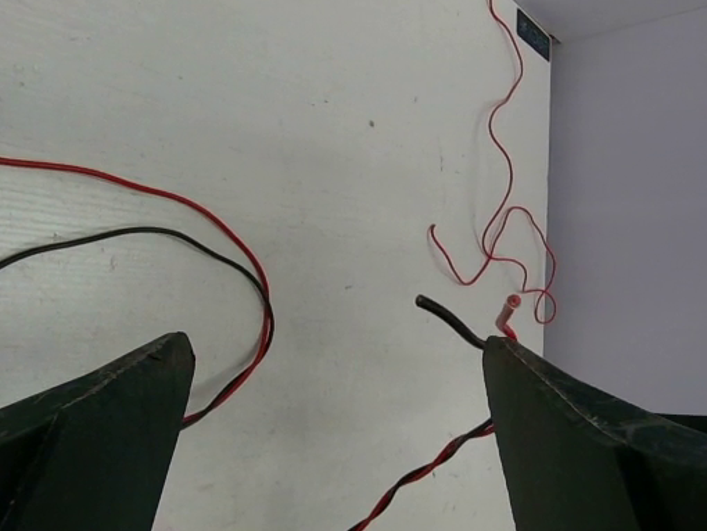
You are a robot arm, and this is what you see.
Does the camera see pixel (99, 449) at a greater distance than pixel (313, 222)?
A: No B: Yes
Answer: A
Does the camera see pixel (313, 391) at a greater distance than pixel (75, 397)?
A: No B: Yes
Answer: B
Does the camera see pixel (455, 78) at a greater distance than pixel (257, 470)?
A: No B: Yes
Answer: B
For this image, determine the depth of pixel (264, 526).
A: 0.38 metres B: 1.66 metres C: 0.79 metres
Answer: A
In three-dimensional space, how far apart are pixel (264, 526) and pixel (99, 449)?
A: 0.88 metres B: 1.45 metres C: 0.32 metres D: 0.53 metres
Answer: C
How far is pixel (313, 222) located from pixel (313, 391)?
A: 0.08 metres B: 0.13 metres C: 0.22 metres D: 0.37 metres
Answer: B
